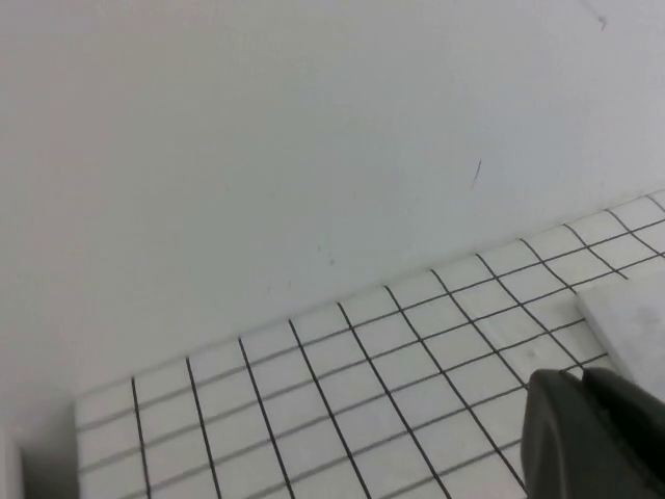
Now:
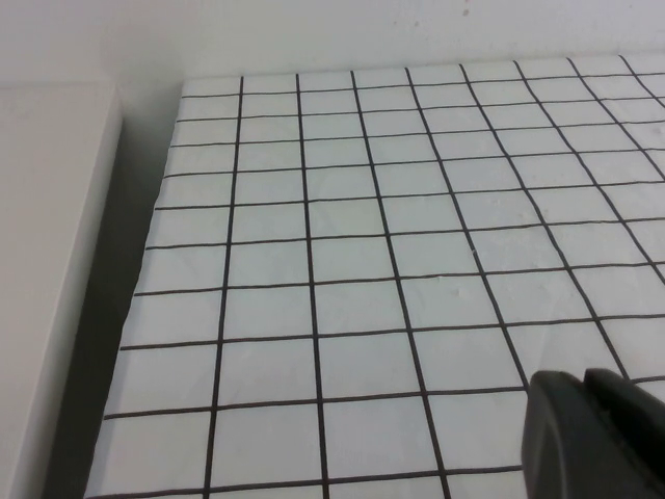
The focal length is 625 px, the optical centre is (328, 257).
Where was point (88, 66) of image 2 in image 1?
out of view
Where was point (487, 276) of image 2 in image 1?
out of view
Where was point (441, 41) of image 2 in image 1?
[316, 293]
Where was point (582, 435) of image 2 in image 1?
on the gripper
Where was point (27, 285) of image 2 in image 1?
out of view
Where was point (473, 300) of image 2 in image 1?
out of view
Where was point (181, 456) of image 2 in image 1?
out of view
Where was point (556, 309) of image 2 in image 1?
out of view
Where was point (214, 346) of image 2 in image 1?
out of view
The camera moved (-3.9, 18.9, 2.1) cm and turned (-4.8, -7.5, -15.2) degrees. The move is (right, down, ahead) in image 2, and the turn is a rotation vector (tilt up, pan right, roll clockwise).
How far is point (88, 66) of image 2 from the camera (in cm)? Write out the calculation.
In image 1: out of view, so can't triangulate
Depth ≈ 56.3 cm
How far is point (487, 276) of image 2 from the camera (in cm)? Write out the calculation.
In image 1: out of view, so can't triangulate
Depth ≈ 37.8 cm
